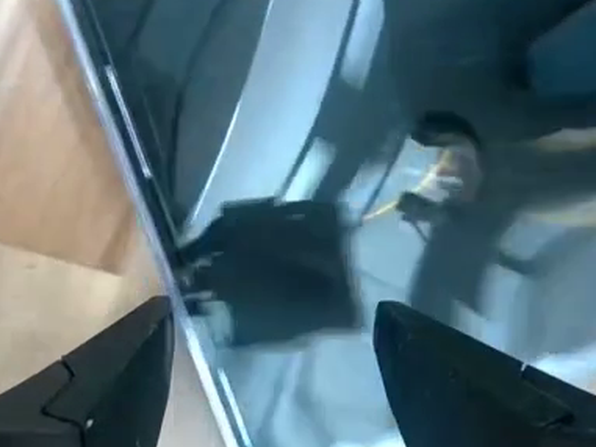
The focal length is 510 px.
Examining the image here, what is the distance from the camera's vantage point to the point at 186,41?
0.351ft

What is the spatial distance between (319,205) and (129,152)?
0.157ft

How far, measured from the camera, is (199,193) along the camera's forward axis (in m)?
0.110

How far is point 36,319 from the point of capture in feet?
0.303

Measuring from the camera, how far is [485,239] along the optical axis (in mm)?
153

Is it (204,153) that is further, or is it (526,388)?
(204,153)

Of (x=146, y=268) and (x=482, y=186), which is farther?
(x=482, y=186)

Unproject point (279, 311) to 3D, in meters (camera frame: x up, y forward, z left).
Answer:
(-0.021, 0.123, 0.005)

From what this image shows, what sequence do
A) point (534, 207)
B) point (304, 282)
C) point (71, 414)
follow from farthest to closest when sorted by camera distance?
1. point (534, 207)
2. point (304, 282)
3. point (71, 414)

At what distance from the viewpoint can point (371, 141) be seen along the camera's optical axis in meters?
0.132

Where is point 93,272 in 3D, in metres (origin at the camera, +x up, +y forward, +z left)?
(-0.010, 0.099, 0.042)

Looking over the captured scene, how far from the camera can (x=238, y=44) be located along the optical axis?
0.370 feet

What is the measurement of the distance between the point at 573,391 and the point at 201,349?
2.81 inches

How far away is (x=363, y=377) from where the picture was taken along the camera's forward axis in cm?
13.7

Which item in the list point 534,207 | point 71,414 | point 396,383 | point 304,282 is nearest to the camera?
point 71,414

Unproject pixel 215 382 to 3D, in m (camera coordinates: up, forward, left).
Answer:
(-0.037, 0.114, 0.019)

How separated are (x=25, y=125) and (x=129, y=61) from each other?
24mm

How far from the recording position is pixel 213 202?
0.112 meters

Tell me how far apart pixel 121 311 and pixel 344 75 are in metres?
0.077

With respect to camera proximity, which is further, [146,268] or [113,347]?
[146,268]

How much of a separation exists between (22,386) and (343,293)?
0.276 feet

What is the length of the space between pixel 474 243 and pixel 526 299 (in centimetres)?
2.9

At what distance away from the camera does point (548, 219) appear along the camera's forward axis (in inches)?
6.41
